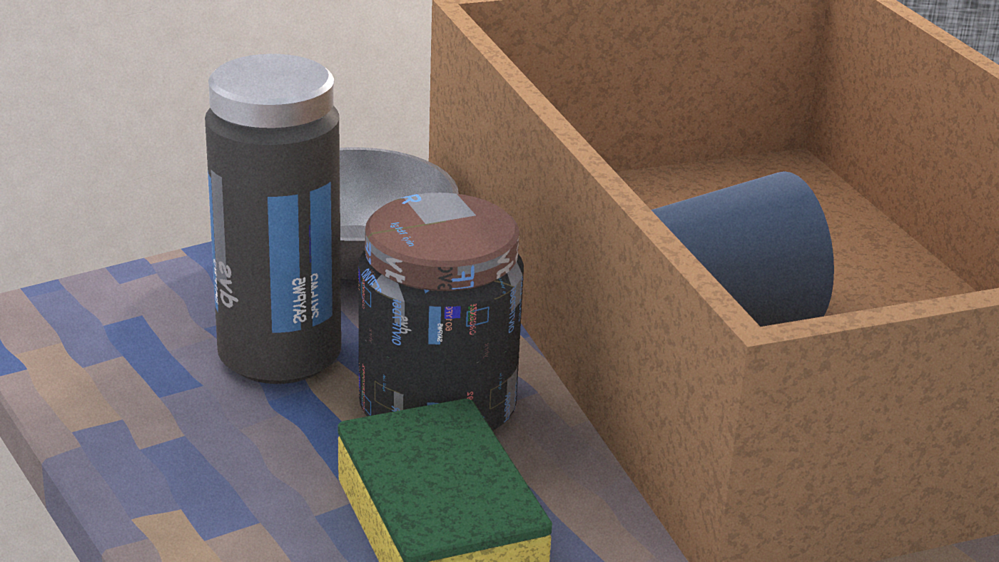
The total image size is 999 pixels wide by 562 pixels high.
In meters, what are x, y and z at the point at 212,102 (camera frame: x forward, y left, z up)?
(0.722, 0.128, 0.079)

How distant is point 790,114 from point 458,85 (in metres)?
0.24

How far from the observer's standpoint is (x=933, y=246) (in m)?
0.92

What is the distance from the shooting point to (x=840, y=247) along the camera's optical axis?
921 mm

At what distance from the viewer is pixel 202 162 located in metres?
1.30

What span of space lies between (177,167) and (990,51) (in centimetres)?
235.0

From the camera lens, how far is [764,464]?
24.98 inches

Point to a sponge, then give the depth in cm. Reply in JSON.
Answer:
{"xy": [439, 488], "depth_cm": 66.5}

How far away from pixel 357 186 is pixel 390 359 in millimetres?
222

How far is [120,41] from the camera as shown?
121.4 centimetres

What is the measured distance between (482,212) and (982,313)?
224mm

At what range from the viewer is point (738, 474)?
0.63 m

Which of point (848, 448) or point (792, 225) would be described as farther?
point (792, 225)

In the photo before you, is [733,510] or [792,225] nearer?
[733,510]

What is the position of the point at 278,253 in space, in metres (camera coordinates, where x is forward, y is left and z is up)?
(0.741, 0.101, 0.013)

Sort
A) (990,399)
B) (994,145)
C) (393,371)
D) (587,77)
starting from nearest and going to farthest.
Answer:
(990,399) < (393,371) < (994,145) < (587,77)

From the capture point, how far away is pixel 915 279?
2.926ft

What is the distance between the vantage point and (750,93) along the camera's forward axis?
1001 mm
